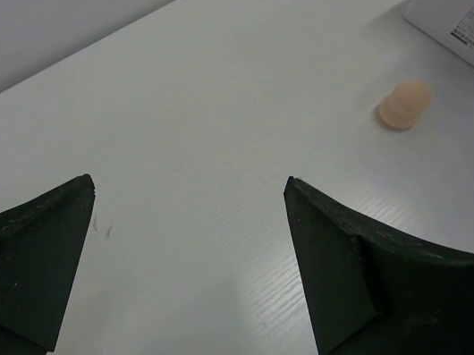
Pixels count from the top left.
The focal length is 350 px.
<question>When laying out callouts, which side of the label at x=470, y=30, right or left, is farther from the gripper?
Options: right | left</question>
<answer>right</answer>
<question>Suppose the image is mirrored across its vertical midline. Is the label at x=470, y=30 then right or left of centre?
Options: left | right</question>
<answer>left</answer>
